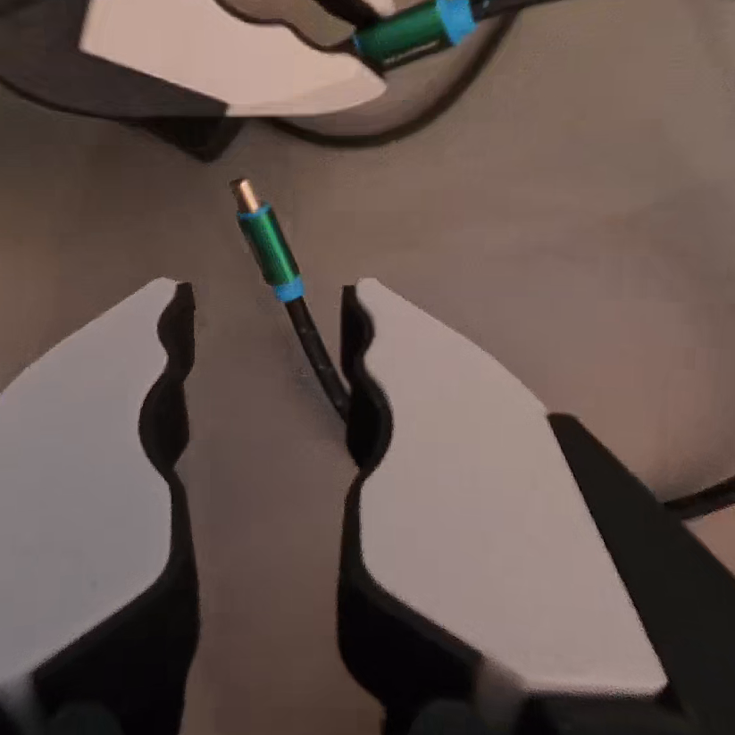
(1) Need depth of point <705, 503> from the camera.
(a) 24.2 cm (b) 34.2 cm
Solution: a
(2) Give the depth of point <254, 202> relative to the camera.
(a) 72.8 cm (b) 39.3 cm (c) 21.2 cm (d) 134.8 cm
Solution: c
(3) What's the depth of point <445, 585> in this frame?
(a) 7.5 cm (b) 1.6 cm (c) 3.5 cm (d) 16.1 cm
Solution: a
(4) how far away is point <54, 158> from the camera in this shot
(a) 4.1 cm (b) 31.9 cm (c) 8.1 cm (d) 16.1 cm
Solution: b
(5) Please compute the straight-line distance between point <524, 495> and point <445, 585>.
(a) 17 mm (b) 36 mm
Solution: a
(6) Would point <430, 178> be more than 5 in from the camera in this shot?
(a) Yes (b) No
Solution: a
